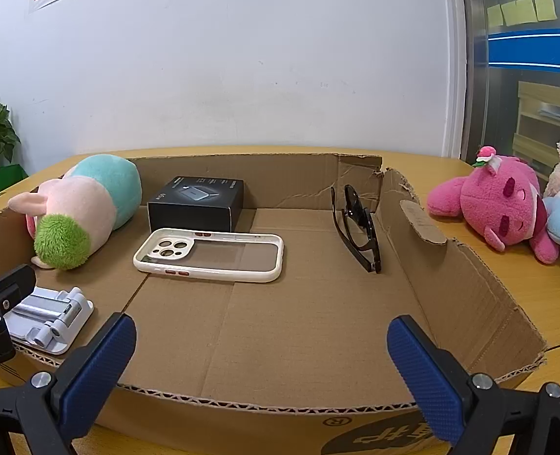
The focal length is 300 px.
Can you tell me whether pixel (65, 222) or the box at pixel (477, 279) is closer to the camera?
box at pixel (477, 279)
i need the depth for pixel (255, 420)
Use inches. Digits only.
3.6
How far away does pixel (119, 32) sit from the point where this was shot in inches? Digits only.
28.5
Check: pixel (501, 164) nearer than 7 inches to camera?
No
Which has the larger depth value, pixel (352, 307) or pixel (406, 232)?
pixel (406, 232)
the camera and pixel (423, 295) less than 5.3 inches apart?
No
